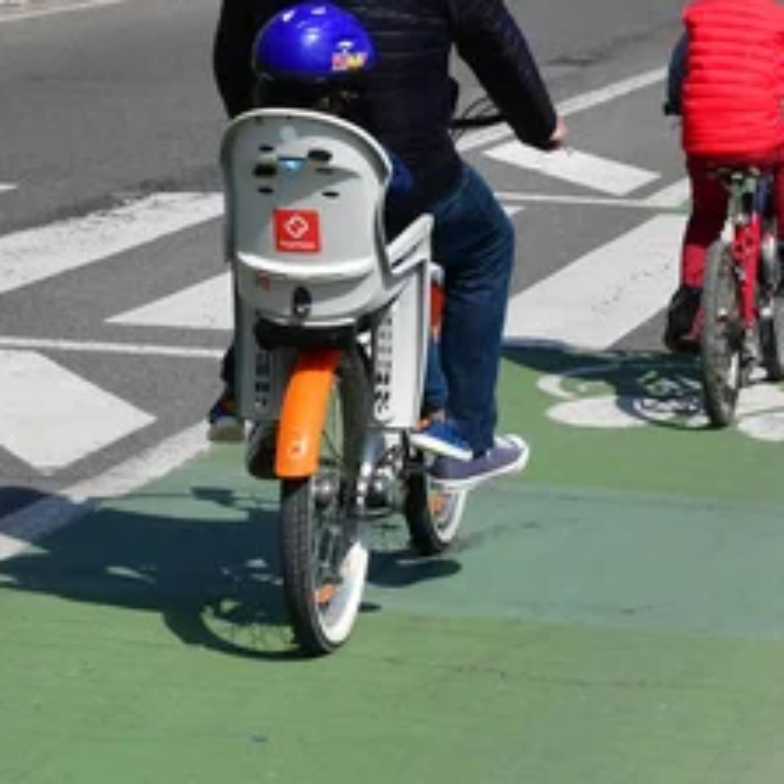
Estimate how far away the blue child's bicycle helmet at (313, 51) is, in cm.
603.9
